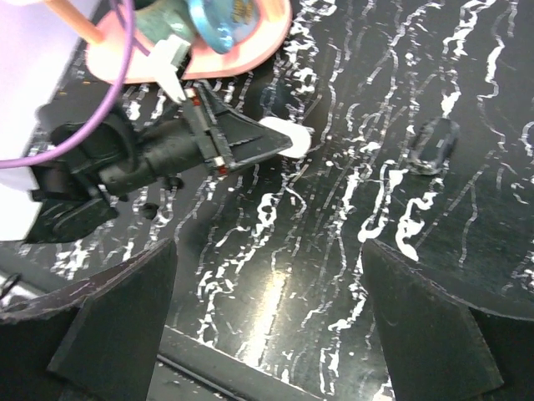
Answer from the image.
### How far apart are the fingertips and the charging case at [299, 144] in centimetres? Format: JSON
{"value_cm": 25.4}

